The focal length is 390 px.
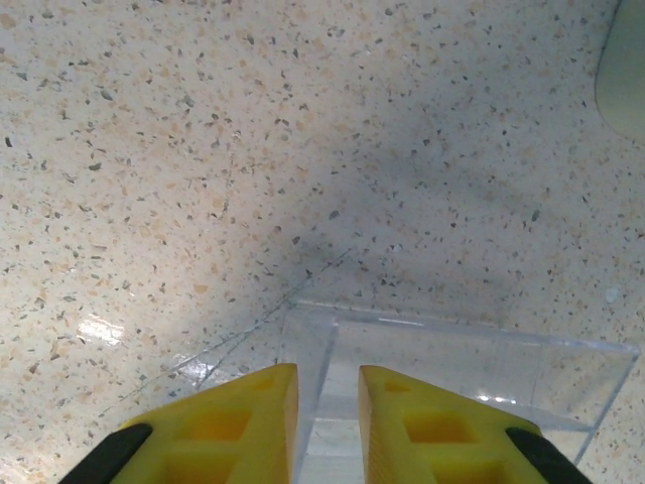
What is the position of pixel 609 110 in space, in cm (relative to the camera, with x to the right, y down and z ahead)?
(13.1, -6.0, 17.7)

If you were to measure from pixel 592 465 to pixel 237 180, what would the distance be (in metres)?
0.242

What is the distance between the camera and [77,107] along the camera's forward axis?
13.8cm

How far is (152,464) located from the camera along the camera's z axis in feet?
0.181

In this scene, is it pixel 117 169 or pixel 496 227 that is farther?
pixel 496 227

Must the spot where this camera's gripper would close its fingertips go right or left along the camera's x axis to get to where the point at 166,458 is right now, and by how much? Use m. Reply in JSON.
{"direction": "left", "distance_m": 0.024}

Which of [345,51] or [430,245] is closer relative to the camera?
[345,51]

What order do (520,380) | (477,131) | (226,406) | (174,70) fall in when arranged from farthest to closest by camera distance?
(520,380), (477,131), (174,70), (226,406)

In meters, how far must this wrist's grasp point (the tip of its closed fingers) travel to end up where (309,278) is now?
0.075

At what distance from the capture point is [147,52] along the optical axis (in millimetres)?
139

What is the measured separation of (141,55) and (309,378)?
5.66 inches

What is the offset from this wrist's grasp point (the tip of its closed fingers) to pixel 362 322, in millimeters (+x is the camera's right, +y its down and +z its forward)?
(16, 1, 81)

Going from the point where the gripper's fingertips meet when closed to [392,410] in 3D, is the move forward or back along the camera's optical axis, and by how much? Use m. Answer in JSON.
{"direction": "back", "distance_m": 0.024}

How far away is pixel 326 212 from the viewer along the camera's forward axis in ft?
0.530

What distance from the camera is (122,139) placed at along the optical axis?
143mm

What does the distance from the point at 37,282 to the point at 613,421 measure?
286 mm

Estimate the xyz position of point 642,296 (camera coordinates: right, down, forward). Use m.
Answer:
(0.165, 0.029, 0.200)

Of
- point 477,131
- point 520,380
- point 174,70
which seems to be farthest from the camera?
point 520,380

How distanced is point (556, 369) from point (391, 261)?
0.359 feet

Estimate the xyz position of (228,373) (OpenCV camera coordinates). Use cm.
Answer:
(-4.0, 5.6, 16.6)

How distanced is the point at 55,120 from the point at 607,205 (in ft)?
0.779

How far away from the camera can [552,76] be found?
0.169 m

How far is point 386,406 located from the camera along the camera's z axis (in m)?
0.070

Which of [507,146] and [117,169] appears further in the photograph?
[507,146]

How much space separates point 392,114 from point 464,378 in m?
0.128

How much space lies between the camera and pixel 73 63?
13.5cm

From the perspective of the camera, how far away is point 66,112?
5.42 inches
